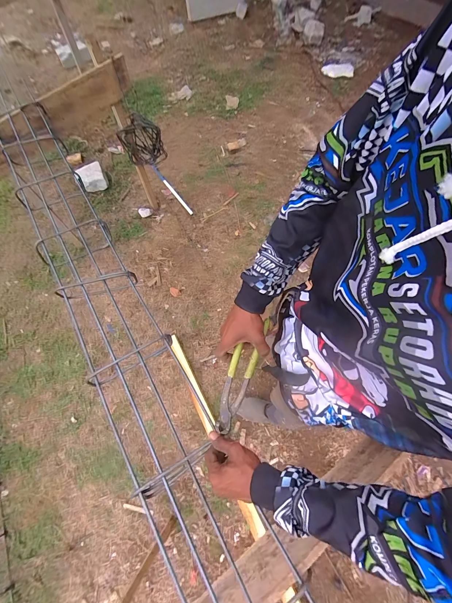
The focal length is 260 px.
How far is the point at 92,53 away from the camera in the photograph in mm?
937

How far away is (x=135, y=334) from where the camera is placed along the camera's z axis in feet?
4.68

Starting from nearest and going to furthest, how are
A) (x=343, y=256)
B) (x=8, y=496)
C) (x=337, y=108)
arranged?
(x=343, y=256) < (x=8, y=496) < (x=337, y=108)

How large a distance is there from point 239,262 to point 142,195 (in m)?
0.92

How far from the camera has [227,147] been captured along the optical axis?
6.432 feet

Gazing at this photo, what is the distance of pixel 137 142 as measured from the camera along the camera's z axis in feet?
4.28

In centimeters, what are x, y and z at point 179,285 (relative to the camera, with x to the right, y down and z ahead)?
(-28.1, -9.7, 153.0)

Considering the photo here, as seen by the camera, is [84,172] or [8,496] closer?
[8,496]

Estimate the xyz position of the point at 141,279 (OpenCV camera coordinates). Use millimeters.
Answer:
(-518, -137, 1560)

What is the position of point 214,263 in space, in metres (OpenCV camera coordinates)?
(-0.070, -0.238, 1.611)

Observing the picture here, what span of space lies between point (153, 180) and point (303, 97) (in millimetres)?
1419

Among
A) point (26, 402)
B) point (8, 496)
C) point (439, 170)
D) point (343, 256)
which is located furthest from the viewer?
point (26, 402)

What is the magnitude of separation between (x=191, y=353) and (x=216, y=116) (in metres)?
1.98

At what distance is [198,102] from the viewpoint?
2186 mm

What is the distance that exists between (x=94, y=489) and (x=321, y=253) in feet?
4.62

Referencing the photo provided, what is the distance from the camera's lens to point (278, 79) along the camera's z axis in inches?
87.20

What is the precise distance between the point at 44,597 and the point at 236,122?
2.95 meters

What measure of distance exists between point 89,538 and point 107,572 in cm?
14.8

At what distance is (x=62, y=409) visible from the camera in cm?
128.1

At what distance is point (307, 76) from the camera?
217.3cm

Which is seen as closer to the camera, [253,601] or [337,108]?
[253,601]

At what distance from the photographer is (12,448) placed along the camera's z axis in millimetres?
1222

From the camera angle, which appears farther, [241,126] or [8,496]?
[241,126]
